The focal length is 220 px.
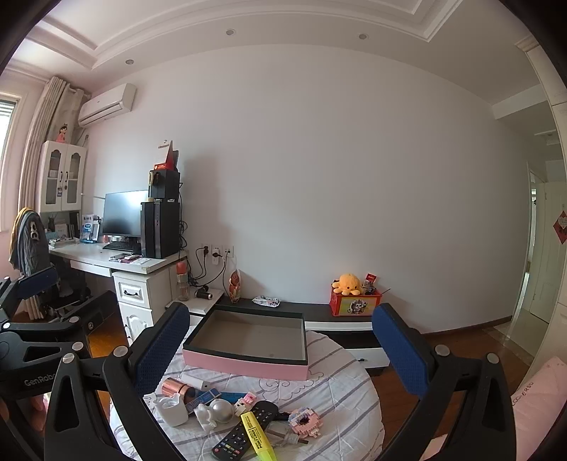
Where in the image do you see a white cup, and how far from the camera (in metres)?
(173, 410), 0.247 metres

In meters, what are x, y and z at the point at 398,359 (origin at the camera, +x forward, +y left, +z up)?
(0.077, -0.053, -0.052)

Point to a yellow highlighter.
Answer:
(257, 438)

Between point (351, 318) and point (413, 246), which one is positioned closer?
point (351, 318)

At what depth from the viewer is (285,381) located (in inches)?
15.97

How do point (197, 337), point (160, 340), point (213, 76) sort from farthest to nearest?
1. point (213, 76)
2. point (197, 337)
3. point (160, 340)

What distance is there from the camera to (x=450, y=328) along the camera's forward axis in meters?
1.540

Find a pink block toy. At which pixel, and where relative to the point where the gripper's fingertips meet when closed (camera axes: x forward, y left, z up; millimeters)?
(305,422), offset (151, -43, -272)

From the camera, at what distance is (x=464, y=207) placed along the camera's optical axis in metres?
1.402

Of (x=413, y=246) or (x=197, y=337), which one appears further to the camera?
(x=413, y=246)

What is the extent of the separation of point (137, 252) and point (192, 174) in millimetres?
710

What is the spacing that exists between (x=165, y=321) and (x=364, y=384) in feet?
1.525

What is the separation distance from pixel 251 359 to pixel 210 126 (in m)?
1.620

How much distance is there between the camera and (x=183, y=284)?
1.314 m

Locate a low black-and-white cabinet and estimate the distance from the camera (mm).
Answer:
(319,312), 1411 mm

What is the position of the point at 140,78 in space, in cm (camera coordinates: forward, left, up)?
(141.1, 141.8, 167.6)

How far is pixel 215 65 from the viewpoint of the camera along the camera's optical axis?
137.6 centimetres

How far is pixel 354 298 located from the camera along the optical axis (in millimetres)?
1333

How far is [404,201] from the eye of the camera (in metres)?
1.441

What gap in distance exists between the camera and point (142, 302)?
1.069m

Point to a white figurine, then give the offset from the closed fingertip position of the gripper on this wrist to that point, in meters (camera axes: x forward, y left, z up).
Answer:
[216, 412], offset (0.140, 0.104, -0.242)

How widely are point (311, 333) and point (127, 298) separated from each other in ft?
3.698

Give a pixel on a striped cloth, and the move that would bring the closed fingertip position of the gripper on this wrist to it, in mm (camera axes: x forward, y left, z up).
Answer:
[340,394], offset (227, -124, -272)
